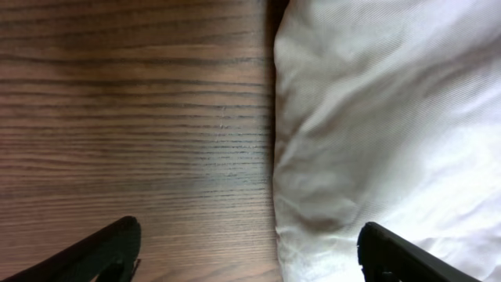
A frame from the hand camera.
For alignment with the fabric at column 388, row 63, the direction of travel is right.
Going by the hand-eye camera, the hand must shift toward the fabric up.
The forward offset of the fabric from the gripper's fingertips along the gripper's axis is 6.0 cm.
